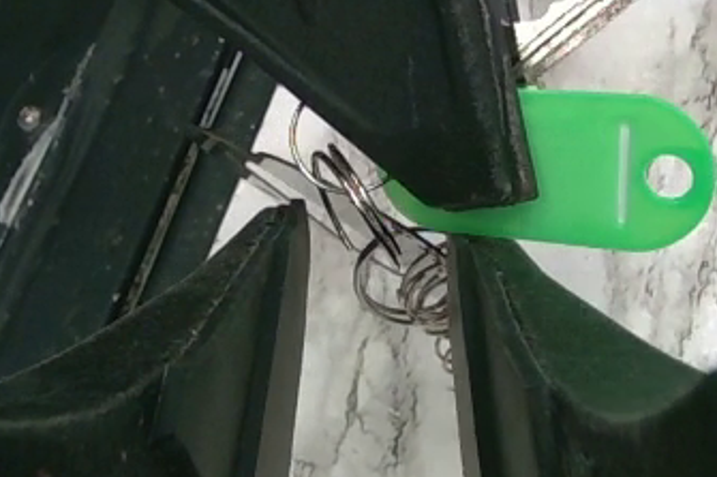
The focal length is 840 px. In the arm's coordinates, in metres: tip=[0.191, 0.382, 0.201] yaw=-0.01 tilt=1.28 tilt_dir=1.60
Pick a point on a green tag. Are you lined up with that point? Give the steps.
Green tag: at (598, 144)
Spot straight below the gripper: (458, 359)
Error right in the picture ≈ 0.037 m
Error up in the picture ≈ -0.001 m
Picture right, in the arm's axes = (cos(yaw), sin(yaw)) = (cos(-0.01), sin(-0.01)) = (1.000, -0.010)
Picture up, in the arm's axes = (-sin(yaw), cos(yaw)) = (0.010, 1.000)
Move = error right · picture right + error up · picture up = 0.037 · (1.000, -0.010) + (-0.001) · (0.010, 1.000) = (0.037, -0.001) m
Target = tip + move = (0.191, 0.382) + (0.037, -0.001) = (0.228, 0.381) m
Length of the move = √(0.037² + (-0.001)²) = 0.037 m
Lined up (within 0.02 m)? 0.037 ≥ 0.02, so no
